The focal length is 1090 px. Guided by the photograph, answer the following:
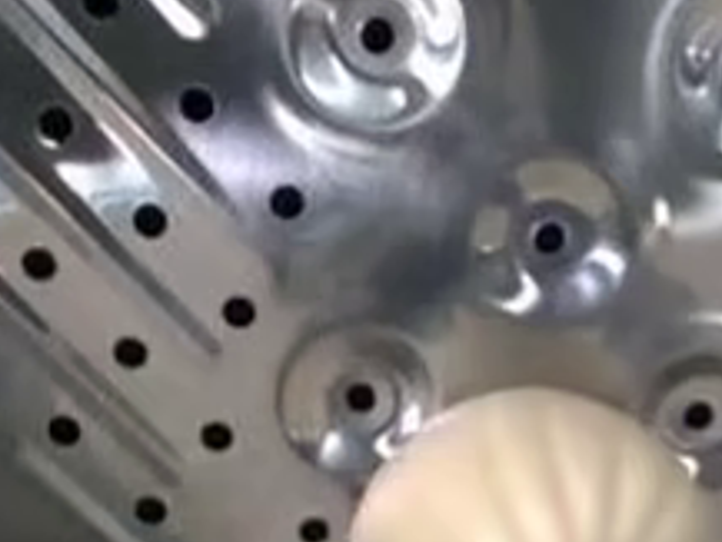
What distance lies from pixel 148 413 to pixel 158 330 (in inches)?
0.72

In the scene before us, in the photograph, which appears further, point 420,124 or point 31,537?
point 31,537

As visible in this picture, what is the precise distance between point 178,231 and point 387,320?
0.045 m

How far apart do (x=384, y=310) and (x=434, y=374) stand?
0.017 metres

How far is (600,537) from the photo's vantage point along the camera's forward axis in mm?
222

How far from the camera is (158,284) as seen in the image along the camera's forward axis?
22.2 cm

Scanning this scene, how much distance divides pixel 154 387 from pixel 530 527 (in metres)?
0.083

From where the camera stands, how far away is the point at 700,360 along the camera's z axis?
22.0 centimetres

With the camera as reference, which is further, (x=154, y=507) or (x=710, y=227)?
(x=154, y=507)

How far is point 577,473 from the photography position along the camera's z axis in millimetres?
227

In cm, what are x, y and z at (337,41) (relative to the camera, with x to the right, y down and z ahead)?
(-0.4, -4.3, 20.8)

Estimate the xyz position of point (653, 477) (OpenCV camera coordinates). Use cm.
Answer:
(6.4, 4.5, 22.9)

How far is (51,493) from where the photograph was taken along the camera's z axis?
235 millimetres

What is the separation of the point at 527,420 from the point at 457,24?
8.6 cm

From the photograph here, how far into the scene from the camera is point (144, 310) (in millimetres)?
224

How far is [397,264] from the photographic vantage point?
21.9 cm

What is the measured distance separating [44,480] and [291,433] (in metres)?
0.052

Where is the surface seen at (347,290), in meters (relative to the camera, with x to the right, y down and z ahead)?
(-0.002, 0.004, 0.221)

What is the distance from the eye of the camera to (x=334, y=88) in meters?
0.210

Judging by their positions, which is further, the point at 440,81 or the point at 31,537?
the point at 31,537

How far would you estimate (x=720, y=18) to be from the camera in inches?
7.96
